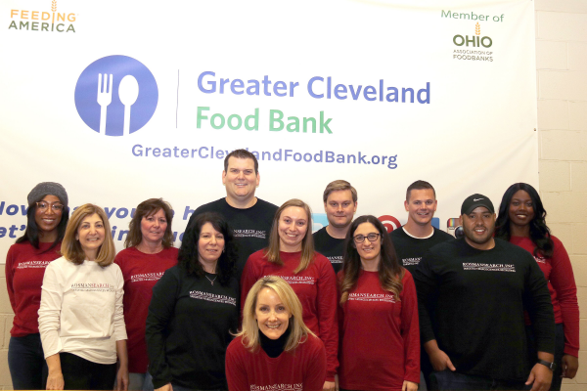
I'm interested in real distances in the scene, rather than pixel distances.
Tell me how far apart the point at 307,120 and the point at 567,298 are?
2086 mm

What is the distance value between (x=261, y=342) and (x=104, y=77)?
7.82ft

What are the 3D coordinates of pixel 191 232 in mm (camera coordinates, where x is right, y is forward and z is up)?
(-534, 2512, -192)

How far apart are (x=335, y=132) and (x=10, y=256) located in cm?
229

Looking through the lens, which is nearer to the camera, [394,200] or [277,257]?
[277,257]

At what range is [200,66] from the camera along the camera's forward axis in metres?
3.57

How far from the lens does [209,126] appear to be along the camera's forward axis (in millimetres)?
3559

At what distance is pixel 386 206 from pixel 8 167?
8.98ft

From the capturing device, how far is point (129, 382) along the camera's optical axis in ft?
8.46

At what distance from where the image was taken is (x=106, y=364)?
2.42 m

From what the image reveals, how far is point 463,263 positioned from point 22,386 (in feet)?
8.20

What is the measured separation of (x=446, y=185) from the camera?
3.68 m

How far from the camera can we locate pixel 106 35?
354 centimetres

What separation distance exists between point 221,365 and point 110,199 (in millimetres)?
1670

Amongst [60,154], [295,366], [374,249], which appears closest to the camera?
[295,366]

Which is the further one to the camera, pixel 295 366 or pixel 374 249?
pixel 374 249

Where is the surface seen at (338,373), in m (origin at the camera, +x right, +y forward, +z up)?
(0.23, 2.54, -0.94)

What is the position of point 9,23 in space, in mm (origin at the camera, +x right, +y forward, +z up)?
(-2071, 3506, 1251)

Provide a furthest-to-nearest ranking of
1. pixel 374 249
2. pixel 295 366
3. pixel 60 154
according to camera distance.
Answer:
pixel 60 154, pixel 374 249, pixel 295 366

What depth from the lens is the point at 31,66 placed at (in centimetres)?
347

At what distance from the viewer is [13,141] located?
3406 millimetres

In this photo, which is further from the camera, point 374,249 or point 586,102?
point 586,102

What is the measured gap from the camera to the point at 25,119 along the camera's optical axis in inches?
135
